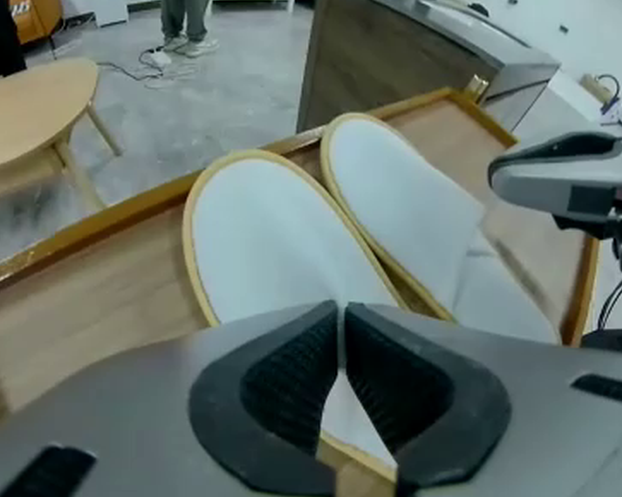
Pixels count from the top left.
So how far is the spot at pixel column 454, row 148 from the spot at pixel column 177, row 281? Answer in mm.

It's about 303 mm.

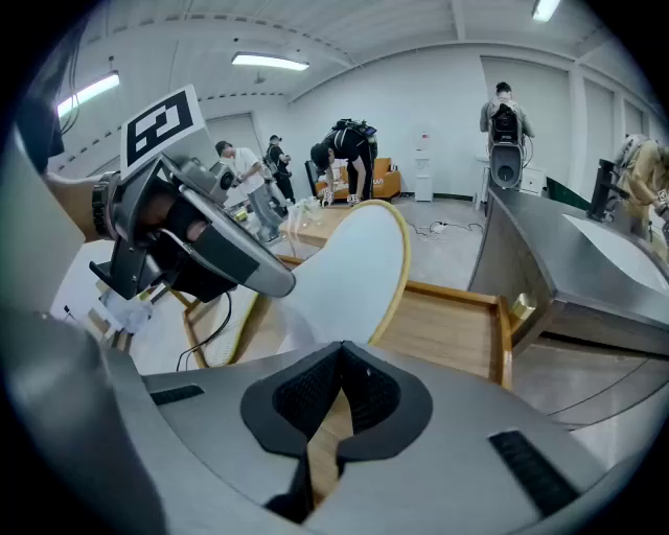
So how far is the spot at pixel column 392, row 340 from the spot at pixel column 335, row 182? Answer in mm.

It's about 3633 mm.

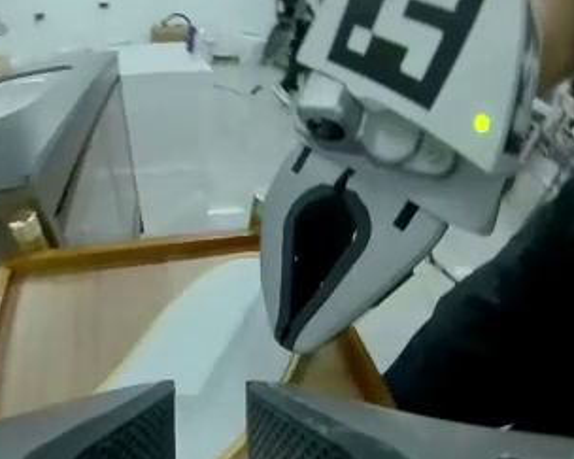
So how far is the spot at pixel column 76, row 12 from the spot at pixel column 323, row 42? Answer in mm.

It's about 5368 mm.

